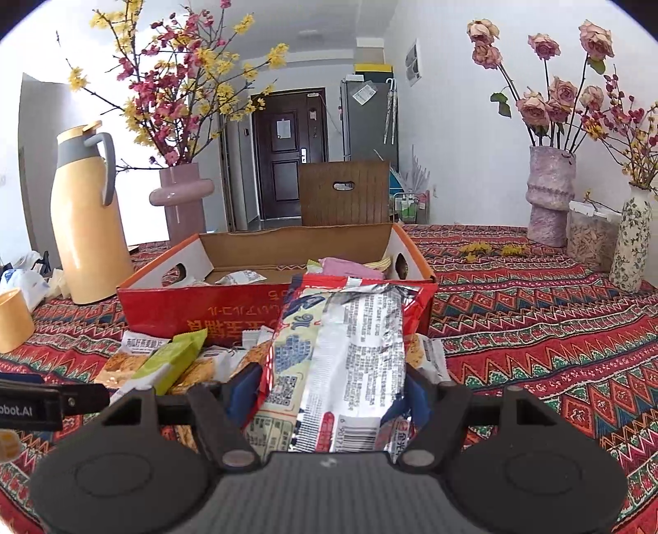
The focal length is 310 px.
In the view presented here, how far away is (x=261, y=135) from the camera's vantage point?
4273 mm

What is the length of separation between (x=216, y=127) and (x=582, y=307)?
149.04 inches

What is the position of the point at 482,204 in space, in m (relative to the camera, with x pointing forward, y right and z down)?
(1.233, 0.699, -0.421)

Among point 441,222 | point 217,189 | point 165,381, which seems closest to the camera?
point 165,381

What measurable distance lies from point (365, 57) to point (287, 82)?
4.350ft

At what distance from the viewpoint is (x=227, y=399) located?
9.5 cm

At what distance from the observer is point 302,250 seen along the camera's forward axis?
1.570ft

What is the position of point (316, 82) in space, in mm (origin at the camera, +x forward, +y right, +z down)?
(3725, -192, -3170)

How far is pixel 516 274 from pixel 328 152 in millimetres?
4613

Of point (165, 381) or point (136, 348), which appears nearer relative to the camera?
point (165, 381)

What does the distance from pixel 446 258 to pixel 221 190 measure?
3425mm

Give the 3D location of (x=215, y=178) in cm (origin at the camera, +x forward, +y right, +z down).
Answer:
(313.2, -130.4, -135.2)

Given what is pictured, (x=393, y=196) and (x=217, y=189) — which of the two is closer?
(x=393, y=196)

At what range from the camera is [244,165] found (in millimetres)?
3911

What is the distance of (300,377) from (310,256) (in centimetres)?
37.4

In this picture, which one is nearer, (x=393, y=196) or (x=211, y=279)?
(x=211, y=279)

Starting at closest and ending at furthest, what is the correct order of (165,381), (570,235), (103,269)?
(165,381), (103,269), (570,235)

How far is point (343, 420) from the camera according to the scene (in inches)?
4.21

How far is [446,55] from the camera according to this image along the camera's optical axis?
1236 mm

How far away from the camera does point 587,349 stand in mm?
241

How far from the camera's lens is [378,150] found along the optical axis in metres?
2.88

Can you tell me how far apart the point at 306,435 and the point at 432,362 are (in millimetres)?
150

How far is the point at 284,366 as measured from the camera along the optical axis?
0.13 m
